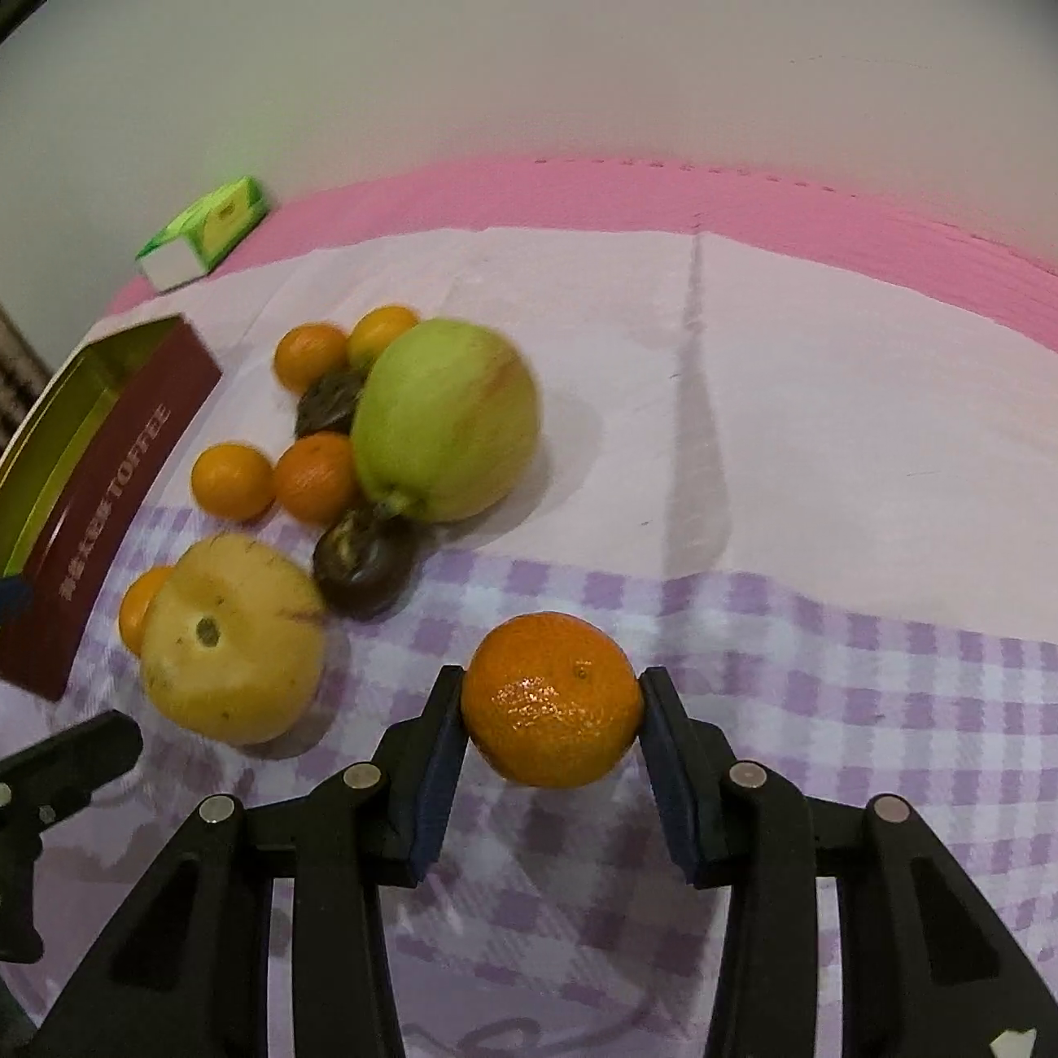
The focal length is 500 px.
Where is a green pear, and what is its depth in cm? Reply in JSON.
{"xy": [448, 413], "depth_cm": 13.6}
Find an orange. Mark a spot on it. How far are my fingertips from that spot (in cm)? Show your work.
Where the fingertips would meet: pixel (555, 689), depth ≈ 12.9 cm
Orange: pixel (553, 696), depth ≈ 9.6 cm
Forward = object depth - fingertip depth = 9.6 - 12.9 = -3.3 cm
Right of the fingertips ≈ -0.1 cm
Down from the fingertips ≈ -0.8 cm
Straight-line distance = sqrt(forward^2 + right^2 + down^2) = sqrt((-3.3)^2 + (-0.1)^2 + (-0.8)^2) = 3.4 cm
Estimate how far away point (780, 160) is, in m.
0.300
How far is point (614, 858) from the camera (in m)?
0.122
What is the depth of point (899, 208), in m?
0.287
